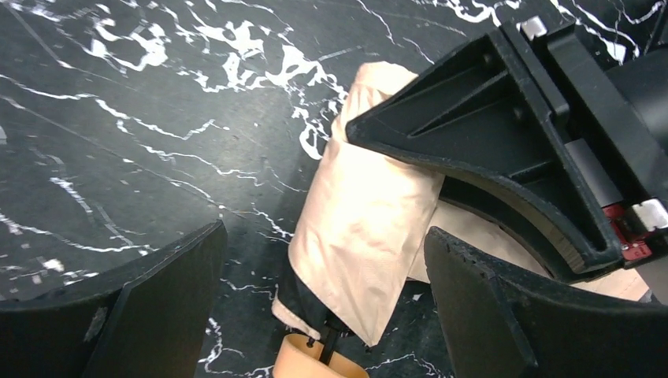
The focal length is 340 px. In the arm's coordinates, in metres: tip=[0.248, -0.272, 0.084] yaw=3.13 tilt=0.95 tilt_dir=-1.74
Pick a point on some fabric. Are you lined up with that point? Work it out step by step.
Fabric: at (372, 210)
Going straight down, the gripper lands at: (315, 230)
Error right in the image ≈ 0.027 m
Error up in the image ≈ 0.010 m
Image right, in the arm's axes = (cos(yaw), sin(yaw)) = (cos(3.13), sin(3.13)) = (-1.000, 0.012)
Image up, in the arm's axes = (-sin(yaw), cos(yaw)) = (-0.012, -1.000)
Move = error right × image right + error up × image up = 0.027 × (-1.000, 0.012) + 0.010 × (-0.012, -1.000) = (-0.027, -0.010) m
New position = tip + move = (0.248, -0.272) + (-0.027, -0.010) = (0.221, -0.282) m
Distance to move = √((-0.027)² + (-0.010)²) = 0.029 m
Lined up (within 0.02 m)? 0.029 ≥ 0.02, so no
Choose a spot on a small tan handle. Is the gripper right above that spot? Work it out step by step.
Small tan handle: at (298, 364)
Going straight down, the gripper lands at: (315, 230)
Error right in the image ≈ -0.005 m
Error up in the image ≈ -0.073 m
Image right, in the arm's axes = (cos(yaw), sin(yaw)) = (cos(3.13), sin(3.13)) = (-1.000, 0.012)
Image up, in the arm's axes = (-sin(yaw), cos(yaw)) = (-0.012, -1.000)
Move = error right × image right + error up × image up = -0.005 × (-1.000, 0.012) + (-0.073) × (-0.012, -1.000) = (0.006, 0.073) m
New position = tip + move = (0.248, -0.272) + (0.006, 0.073) = (0.254, -0.199) m
Distance to move = √(0.006² + 0.073²) = 0.073 m
Lined up (within 0.02 m)? 0.073 ≥ 0.02, so no
